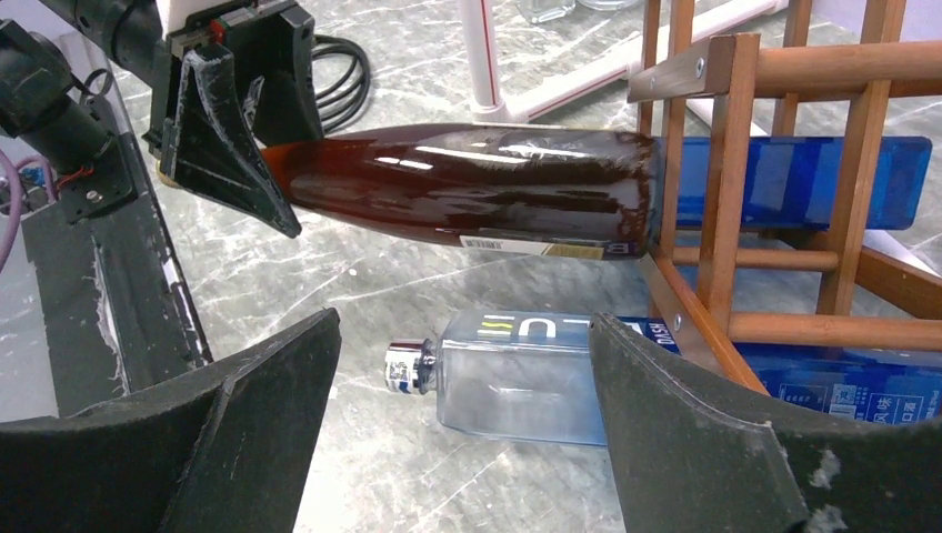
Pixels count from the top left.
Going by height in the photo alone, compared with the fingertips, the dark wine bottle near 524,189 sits higher.
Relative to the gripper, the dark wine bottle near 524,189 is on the right.
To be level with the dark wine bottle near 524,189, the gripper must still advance 111 mm.
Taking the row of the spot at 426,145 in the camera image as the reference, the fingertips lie below it.
